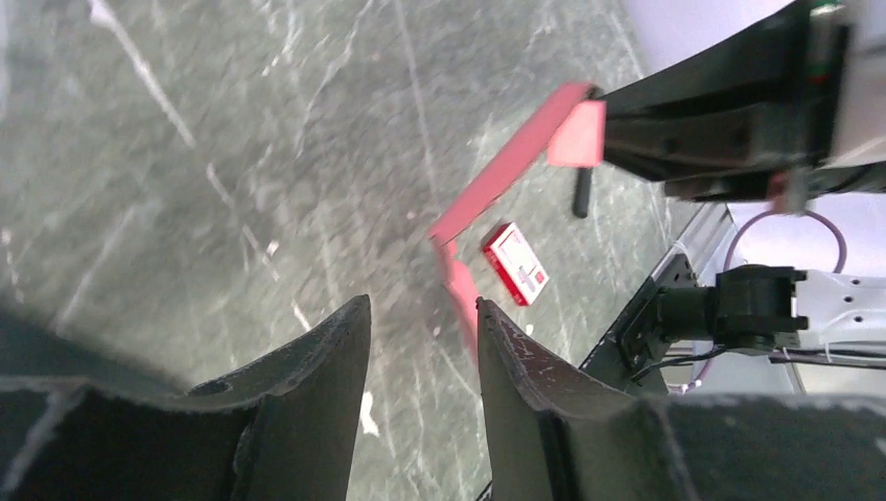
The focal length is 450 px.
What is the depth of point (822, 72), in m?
0.16
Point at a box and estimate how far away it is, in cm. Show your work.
Position in the image: (509, 253)
Edge pixels: (494, 231), (537, 294)
Size in pixels = √((537 - 494)² + (294 - 231)²) = 76 px
Real size ≈ 7.1 cm
Depth = focal length · real size / size in pixels = 450 · 7.1 / 76 = 42.0 cm
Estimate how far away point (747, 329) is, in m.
0.44
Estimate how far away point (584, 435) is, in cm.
4.7
